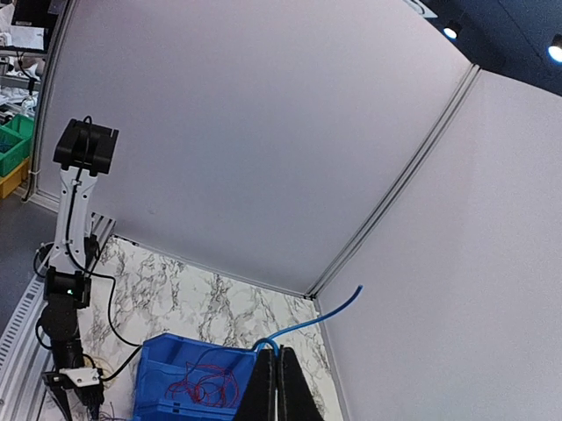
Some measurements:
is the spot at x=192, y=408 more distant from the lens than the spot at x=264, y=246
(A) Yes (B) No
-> B
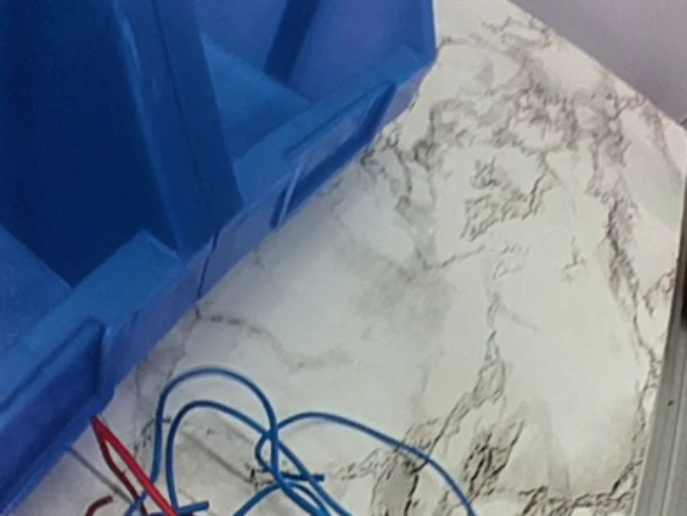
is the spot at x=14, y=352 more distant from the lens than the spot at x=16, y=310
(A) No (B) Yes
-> A
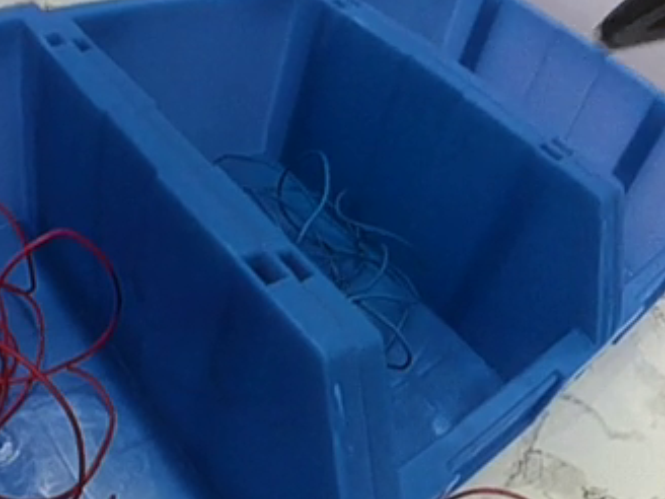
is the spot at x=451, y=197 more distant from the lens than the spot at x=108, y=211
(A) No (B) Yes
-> B
